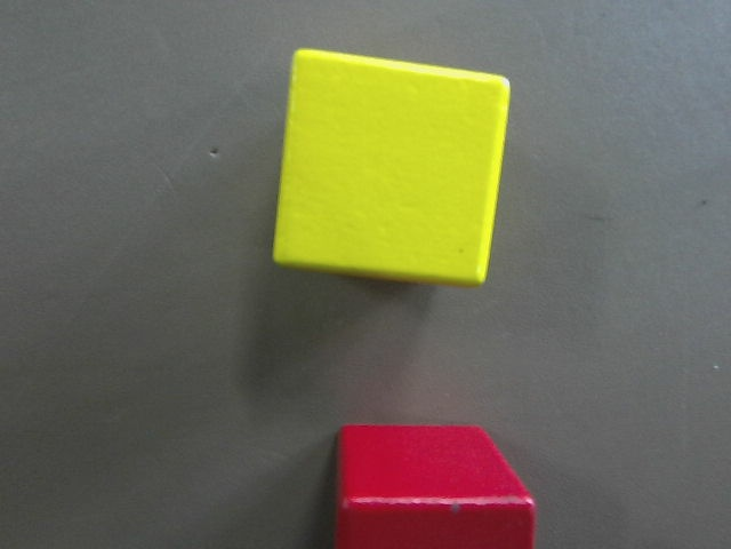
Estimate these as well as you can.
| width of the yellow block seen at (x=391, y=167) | 4.9 cm |
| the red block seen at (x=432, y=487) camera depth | 13.3 cm |
